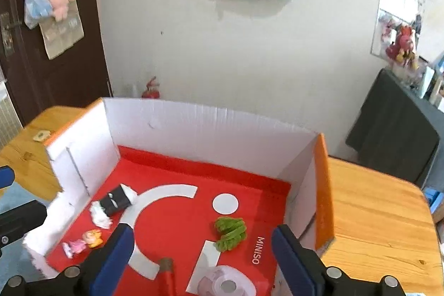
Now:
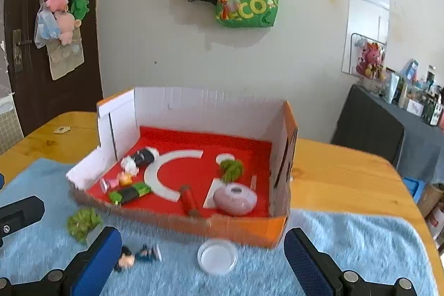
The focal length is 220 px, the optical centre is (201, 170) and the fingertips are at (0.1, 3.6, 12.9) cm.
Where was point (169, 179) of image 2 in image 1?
[147, 239]
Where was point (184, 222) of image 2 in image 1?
out of view
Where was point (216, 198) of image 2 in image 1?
[201, 295]
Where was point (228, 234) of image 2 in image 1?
out of view
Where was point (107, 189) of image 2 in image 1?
[71, 255]
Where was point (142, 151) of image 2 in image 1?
[115, 193]
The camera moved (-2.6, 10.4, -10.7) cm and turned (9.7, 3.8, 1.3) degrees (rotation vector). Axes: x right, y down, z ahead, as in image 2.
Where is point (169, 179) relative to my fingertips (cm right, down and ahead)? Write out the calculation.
Match in image 1: (147, 239)
Lens distortion: small
Without the rotation = (147, 239) rotated by (-9.7, -3.8, -1.3) degrees = (129, 286)
Shift in y = 286 − 179 = 107 px
Pixels from centre = 286 − 170 = 116 px
Depth = (focal length × move down − pixels from centre × move ahead) / shift = (220 × 10.4 − 116 × (-10.7)) / 107 = (2288 − (-1241.2)) / 107 = 3529.2 / 107 = 33.0 cm
Right of the camera = (x − centre x) × depth / focal length = (169 − 201) × 33.0 / 220 = -4.8 cm
Down from the camera = (y − centre y) × depth / focal length = (179 − 170) × 33.0 / 220 = 1.4 cm
Offset = (right, down, depth) − fingertips = (-4.8, 1.4, 33.0) − (0.1, 3.6, 12.9) = (-4.9, -2.2, 20.1) cm
Between the fingers? no
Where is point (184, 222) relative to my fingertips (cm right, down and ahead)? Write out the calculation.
Match in image 1: out of view, so can't triangulate
Depth ≈ 20.7 cm
Right of the camera = (x − centre x) × depth / focal length = (184 − 201) × 20.7 / 220 = -1.6 cm
Down from the camera = (y − centre y) × depth / focal length = (222 − 170) × 20.7 / 220 = 4.9 cm
Offset = (right, down, depth) − fingertips = (-1.6, 4.9, 20.7) − (0.1, 3.6, 12.9) = (-1.7, 1.3, 7.8) cm
Between the fingers? no
